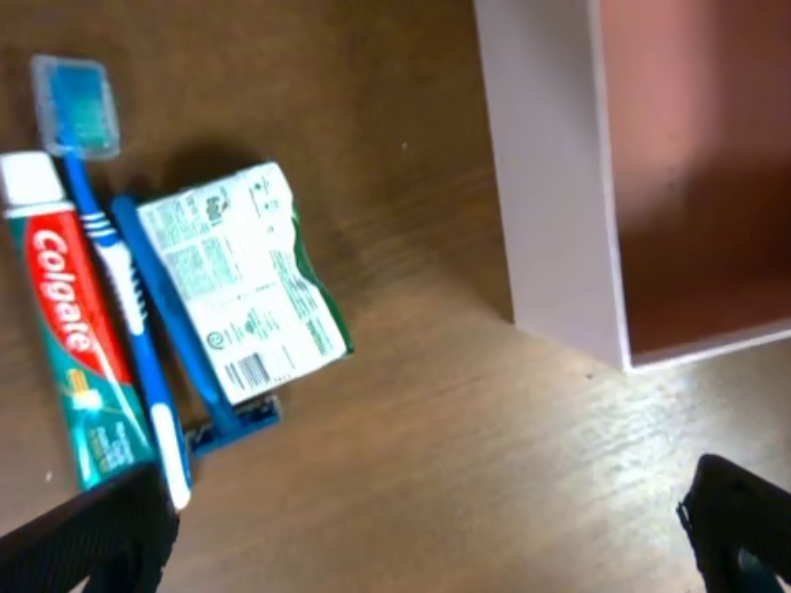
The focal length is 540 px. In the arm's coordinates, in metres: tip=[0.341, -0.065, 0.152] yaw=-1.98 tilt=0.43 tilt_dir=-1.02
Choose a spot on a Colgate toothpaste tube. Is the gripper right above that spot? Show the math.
Colgate toothpaste tube: pixel (71, 338)
Where the gripper would land: (349, 344)
Offset right in the picture ≈ -0.106 m
Offset up in the picture ≈ 0.005 m
Picture right, in the arm's axes = (cos(yaw), sin(yaw)) = (cos(-1.98), sin(-1.98)) = (-0.398, -0.917)
Picture up, in the arm's axes = (-sin(yaw), cos(yaw)) = (0.917, -0.398)
Move = offset right * picture right + offset up * picture up = -0.106 * (-0.398, -0.917) + 0.005 * (0.917, -0.398) = (0.047, 0.095) m
Goal = tip + move = (0.341, -0.065) + (0.047, 0.095) = (0.388, 0.030) m
Distance to move = sqrt(0.047^2 + 0.095^2) = 0.106 m
Lined up (within 0.02 m)? 0.106 >= 0.02, so no
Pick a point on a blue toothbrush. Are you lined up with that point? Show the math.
Blue toothbrush: pixel (126, 313)
Where the gripper would land: (349, 344)
Offset right in the picture ≈ -0.088 m
Offset up in the picture ≈ 0.013 m
Picture right, in the arm's axes = (cos(yaw), sin(yaw)) = (cos(-1.98), sin(-1.98)) = (-0.398, -0.917)
Picture up, in the arm's axes = (-sin(yaw), cos(yaw)) = (0.917, -0.398)
Move = offset right * picture right + offset up * picture up = -0.088 * (-0.398, -0.917) + 0.013 * (0.917, -0.398) = (0.047, 0.076) m
Goal = tip + move = (0.341, -0.065) + (0.047, 0.076) = (0.388, 0.011) m
Distance to move = sqrt(0.047^2 + 0.076^2) = 0.089 m
Lined up (within 0.02 m)? 0.089 >= 0.02, so no
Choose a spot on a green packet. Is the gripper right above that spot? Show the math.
Green packet: pixel (244, 280)
Where the gripper would land: (349, 344)
Offset right in the picture ≈ -0.040 m
Offset up in the picture ≈ 0.027 m
Picture right, in the arm's axes = (cos(yaw), sin(yaw)) = (cos(-1.98), sin(-1.98)) = (-0.398, -0.917)
Picture up, in the arm's axes = (-sin(yaw), cos(yaw)) = (0.917, -0.398)
Move = offset right * picture right + offset up * picture up = -0.040 * (-0.398, -0.917) + 0.027 * (0.917, -0.398) = (0.041, 0.026) m
Goal = tip + move = (0.341, -0.065) + (0.041, 0.026) = (0.382, -0.039) m
Distance to move = sqrt(0.041^2 + 0.026^2) = 0.049 m
Lined up (within 0.02 m)? 0.049 >= 0.02, so no
